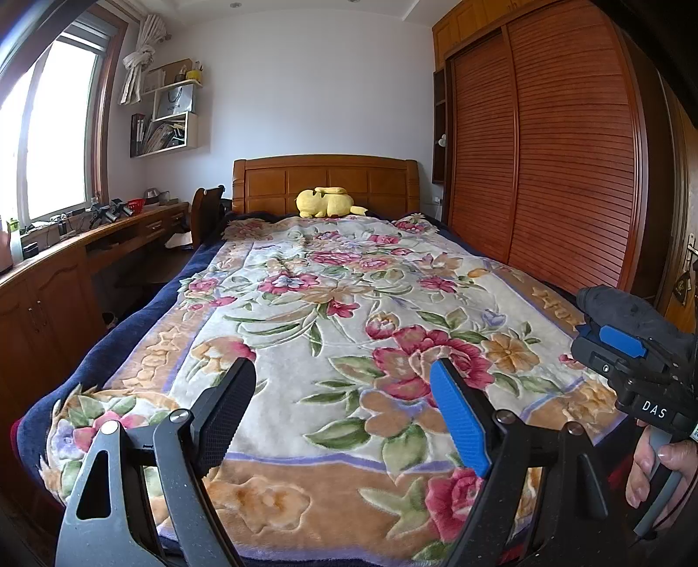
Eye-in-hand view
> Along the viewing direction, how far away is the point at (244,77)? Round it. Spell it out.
one hundred forty-seven centimetres
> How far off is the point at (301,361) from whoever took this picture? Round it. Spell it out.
fifty-three centimetres
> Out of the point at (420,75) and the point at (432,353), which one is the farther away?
the point at (420,75)
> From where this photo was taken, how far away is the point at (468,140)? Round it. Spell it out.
one hundred thirty-three centimetres
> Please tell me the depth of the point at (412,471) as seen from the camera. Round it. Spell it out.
thirty centimetres
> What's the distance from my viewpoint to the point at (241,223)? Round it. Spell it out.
one hundred sixty centimetres
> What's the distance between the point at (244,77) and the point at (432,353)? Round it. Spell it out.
two hundred twenty-two centimetres
